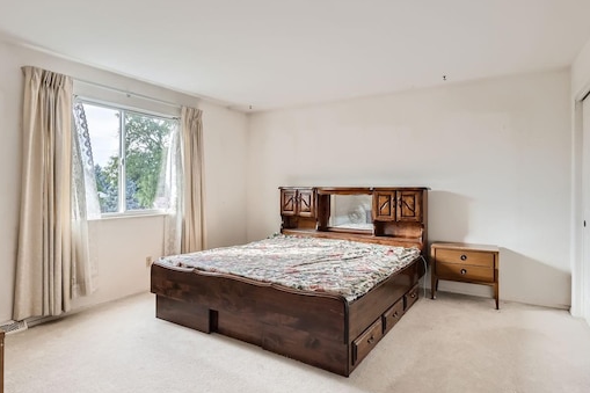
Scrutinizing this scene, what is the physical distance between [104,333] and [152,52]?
2.36 m

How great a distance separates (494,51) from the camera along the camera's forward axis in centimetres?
323

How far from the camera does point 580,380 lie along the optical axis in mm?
2323

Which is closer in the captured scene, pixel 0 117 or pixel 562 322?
pixel 0 117

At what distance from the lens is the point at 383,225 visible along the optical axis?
4448mm

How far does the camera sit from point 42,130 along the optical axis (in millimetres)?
2939

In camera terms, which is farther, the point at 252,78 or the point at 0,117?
the point at 252,78

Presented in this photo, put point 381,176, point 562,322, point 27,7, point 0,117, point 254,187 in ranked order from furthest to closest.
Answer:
point 254,187 > point 381,176 > point 562,322 > point 0,117 > point 27,7

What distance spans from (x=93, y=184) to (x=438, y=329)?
338 centimetres

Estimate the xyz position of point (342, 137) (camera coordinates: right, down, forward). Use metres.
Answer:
(0.61, -0.77, 4.81)

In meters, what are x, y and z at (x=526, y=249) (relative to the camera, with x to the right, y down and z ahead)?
(2.32, 0.54, 3.88)

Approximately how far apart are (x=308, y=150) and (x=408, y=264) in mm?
2223

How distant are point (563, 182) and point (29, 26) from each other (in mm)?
4794

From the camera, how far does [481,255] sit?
12.0ft

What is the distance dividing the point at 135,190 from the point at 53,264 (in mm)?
1172

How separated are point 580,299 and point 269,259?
2.82 m

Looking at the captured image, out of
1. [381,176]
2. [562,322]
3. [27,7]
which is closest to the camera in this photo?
[27,7]

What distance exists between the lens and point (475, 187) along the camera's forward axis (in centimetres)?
408

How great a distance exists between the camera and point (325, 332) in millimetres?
2317

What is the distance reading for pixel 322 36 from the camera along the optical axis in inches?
111

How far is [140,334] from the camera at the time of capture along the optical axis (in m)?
2.79

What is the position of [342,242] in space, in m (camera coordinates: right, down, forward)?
(0.54, 0.54, 4.27)
